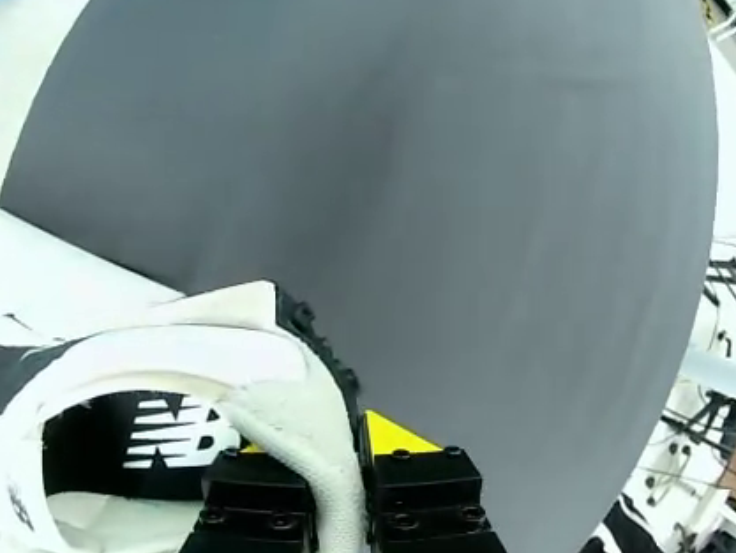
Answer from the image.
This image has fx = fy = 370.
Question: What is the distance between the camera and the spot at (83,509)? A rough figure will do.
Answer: 8 centimetres.

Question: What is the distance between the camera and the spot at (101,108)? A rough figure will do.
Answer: 30 centimetres.

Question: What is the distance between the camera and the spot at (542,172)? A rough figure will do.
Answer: 37 centimetres.

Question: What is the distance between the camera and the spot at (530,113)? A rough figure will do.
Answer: 36 centimetres.

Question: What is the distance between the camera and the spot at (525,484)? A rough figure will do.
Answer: 40 centimetres.

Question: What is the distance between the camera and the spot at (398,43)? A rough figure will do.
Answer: 33 centimetres.

